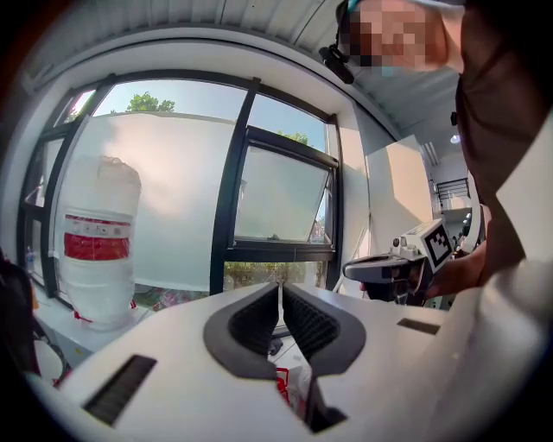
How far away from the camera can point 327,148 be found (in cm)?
125.4

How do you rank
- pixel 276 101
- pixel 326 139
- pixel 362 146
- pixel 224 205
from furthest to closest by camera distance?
1. pixel 326 139
2. pixel 276 101
3. pixel 362 146
4. pixel 224 205

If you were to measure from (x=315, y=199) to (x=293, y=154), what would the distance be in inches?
18.65

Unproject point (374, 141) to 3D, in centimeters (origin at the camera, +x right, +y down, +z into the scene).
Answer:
(98.0, -81.9, 105.2)

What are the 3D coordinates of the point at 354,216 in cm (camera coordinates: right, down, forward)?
(60.6, -3.0, 97.4)

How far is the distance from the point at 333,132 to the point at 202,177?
1366 millimetres

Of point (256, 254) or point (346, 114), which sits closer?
point (256, 254)

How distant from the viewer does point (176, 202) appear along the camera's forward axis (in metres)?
0.698

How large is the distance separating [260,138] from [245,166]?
0.240 m

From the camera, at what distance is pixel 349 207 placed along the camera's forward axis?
1035mm

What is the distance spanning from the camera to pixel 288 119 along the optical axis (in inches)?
42.57

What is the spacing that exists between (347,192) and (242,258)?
1006 millimetres

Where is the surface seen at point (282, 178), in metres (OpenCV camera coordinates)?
(0.018, -0.353, 1.071)

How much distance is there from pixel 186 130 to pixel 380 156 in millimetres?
1463

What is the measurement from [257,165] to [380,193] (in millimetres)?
953

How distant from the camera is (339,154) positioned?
1.148 meters

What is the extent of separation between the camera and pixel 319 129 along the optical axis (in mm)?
1235

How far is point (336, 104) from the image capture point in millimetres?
1099

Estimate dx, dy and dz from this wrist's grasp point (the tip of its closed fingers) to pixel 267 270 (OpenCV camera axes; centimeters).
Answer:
(-10.4, 33.8, 85.1)

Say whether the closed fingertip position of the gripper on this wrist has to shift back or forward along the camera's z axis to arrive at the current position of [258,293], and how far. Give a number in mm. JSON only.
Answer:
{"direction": "back", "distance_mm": 22}

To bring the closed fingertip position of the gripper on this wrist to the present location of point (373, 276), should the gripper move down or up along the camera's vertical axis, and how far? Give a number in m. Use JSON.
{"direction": "down", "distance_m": 0.038}

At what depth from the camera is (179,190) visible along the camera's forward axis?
707mm

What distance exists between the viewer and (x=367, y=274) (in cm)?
17.8

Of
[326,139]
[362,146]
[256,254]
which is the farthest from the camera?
[326,139]

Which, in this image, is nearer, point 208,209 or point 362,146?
point 208,209

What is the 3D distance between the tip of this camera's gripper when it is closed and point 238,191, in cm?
76.7

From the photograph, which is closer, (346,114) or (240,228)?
(240,228)
